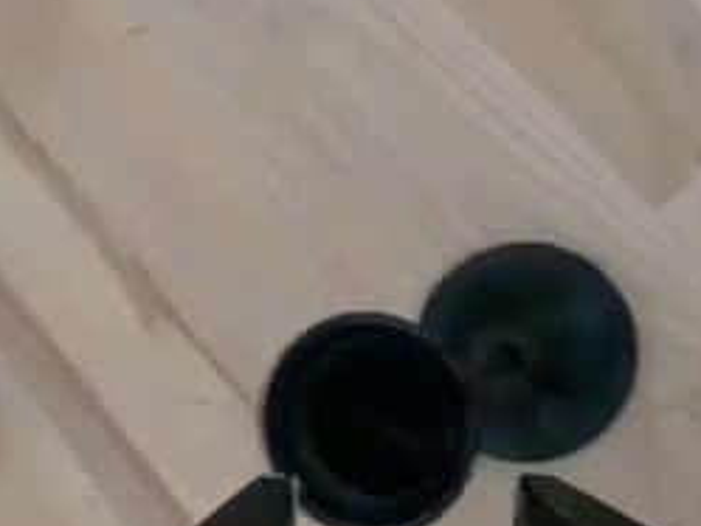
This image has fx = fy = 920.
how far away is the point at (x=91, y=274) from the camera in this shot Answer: 13.6 in.
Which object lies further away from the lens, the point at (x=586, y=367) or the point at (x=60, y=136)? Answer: The point at (x=60, y=136).
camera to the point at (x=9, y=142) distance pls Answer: 14.2 in.
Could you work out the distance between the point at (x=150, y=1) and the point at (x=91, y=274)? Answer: 4.1 in.
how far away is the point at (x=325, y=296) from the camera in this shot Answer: 12.3 in.
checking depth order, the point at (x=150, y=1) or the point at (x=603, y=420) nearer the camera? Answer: The point at (x=603, y=420).
